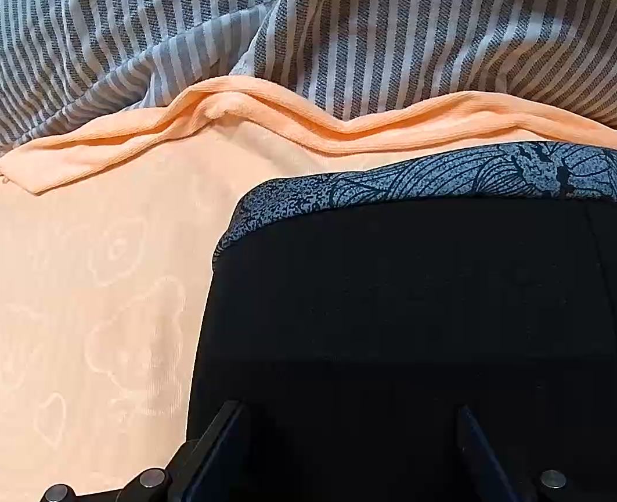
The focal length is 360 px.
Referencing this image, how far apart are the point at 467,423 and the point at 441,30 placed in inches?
9.26

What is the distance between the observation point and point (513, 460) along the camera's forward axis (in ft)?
0.218

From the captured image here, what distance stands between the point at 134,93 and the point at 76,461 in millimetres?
263

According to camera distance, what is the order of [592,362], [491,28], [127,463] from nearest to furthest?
[592,362]
[127,463]
[491,28]

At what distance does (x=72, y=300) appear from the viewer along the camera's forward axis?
201 millimetres

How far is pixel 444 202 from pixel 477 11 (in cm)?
16.4

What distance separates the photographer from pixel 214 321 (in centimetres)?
13.8

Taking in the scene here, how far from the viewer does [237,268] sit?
0.474ft

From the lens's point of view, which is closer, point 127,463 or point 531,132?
point 127,463

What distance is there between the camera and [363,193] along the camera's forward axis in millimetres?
135

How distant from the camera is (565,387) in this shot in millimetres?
88

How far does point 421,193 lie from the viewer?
0.423 ft

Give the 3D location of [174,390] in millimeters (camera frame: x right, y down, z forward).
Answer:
(-74, 71, 172)

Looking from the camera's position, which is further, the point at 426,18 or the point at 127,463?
the point at 426,18

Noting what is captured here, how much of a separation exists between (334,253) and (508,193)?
0.071 metres

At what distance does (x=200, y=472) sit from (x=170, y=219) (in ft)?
0.600

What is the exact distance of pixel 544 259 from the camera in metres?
0.108

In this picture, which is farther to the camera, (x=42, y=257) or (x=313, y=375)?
(x=42, y=257)

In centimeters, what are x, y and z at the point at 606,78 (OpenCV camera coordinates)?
(21.8, -14.8, 18.2)

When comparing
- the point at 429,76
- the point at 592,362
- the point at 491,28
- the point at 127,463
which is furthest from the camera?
the point at 429,76

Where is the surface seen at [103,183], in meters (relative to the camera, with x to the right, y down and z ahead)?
(-0.163, -0.059, 0.249)

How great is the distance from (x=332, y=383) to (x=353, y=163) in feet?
0.546

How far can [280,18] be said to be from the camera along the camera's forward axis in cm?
20.0
